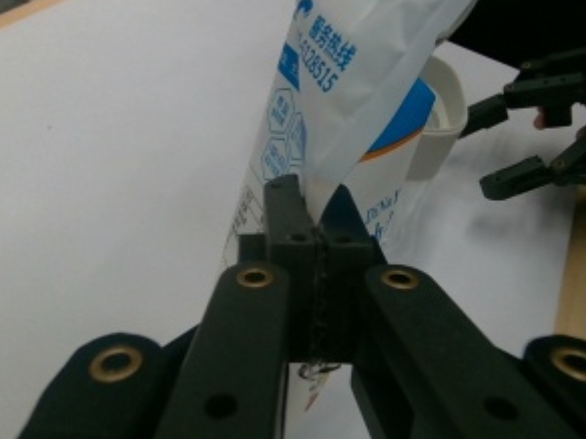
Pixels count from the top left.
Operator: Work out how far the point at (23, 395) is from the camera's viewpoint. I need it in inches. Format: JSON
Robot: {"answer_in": 8.1}
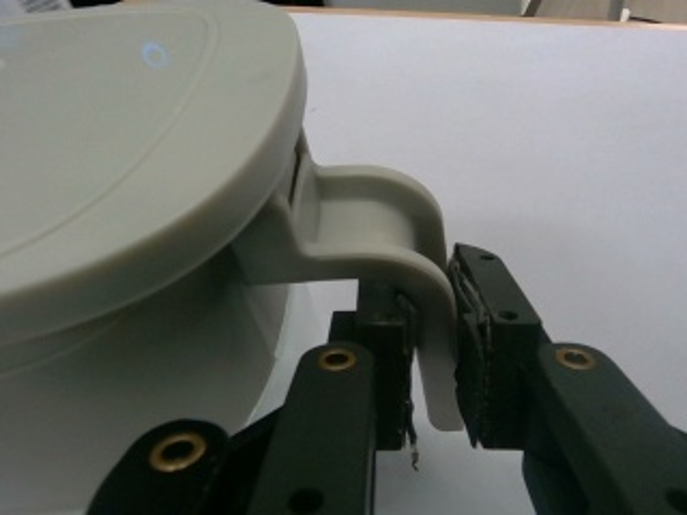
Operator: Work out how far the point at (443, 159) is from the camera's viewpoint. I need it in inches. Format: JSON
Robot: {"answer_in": 9.4}
